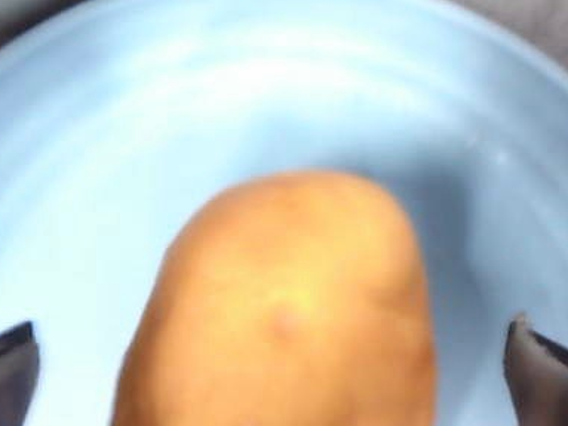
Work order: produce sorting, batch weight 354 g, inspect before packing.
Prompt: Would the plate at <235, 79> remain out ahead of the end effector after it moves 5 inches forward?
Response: no

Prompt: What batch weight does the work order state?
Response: 354 g

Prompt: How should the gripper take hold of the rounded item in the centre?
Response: Gently, from both sides

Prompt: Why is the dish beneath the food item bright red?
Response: It is not red; it is pale blue

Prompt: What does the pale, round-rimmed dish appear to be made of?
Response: Possibly plastic or glazed ceramic

